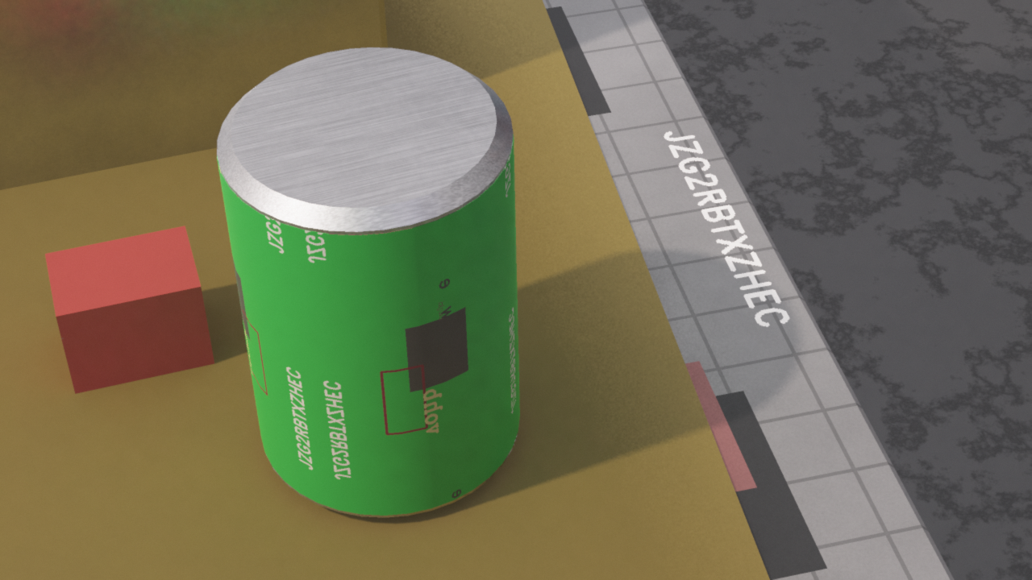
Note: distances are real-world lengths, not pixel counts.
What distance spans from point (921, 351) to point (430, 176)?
105.3 cm

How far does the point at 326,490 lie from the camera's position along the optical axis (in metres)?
0.50

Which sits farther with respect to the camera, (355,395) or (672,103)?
(672,103)

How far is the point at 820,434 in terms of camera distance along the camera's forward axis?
20.92 inches

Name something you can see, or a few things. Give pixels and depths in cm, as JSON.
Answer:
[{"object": "can", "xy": [376, 276], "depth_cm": 44.6}]

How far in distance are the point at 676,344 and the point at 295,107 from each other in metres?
0.15

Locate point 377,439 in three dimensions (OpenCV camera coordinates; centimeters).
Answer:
(-3.6, 3.9, 48.3)

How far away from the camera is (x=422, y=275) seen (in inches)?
17.68

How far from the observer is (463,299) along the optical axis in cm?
46.2

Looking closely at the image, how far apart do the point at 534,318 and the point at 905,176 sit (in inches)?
42.94

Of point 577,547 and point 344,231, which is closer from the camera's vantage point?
point 344,231

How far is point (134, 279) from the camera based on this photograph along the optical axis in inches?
21.17

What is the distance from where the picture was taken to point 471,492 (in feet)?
1.67

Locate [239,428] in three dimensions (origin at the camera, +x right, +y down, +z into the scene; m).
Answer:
(-0.080, 0.040, 0.536)

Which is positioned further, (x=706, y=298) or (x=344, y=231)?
(x=706, y=298)

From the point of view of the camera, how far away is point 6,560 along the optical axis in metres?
0.50

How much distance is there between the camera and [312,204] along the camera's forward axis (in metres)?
0.44

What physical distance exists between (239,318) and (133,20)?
104mm
